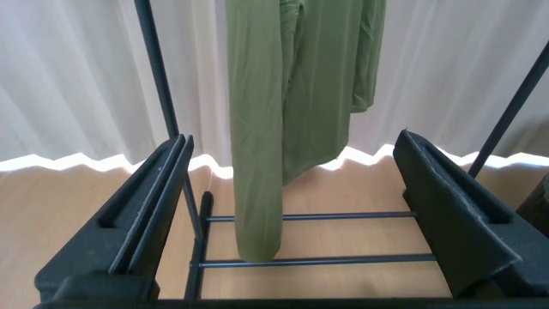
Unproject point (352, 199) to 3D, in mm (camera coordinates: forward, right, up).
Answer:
(953, 274, -147)

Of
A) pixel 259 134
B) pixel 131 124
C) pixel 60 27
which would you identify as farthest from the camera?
pixel 131 124

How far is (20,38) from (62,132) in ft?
1.092

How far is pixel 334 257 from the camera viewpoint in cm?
80.3

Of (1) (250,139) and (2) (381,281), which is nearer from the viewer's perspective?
(1) (250,139)

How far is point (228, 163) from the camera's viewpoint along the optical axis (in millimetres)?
1063

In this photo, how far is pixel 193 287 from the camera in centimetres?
72.2

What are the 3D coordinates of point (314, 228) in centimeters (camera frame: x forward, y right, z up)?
(86.9, 13.2, -22.6)

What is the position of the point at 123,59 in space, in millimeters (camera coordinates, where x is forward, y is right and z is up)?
(791, -431, 281)

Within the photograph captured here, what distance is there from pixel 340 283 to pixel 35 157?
1.178 m

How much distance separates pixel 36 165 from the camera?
1.052 meters

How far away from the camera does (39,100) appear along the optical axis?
87.6 cm

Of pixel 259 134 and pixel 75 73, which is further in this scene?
pixel 75 73

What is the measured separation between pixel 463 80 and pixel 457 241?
954mm

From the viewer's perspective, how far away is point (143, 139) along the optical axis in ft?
3.254

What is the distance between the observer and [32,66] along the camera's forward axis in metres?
0.794

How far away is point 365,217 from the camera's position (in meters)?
0.895

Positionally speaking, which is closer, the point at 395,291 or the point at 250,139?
the point at 250,139

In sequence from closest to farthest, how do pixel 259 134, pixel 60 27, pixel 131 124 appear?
pixel 259 134
pixel 60 27
pixel 131 124

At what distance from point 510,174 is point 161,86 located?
1.243m

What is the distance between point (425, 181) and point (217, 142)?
35.55 inches

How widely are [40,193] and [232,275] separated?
751 mm

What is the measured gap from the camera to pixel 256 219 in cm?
36.9
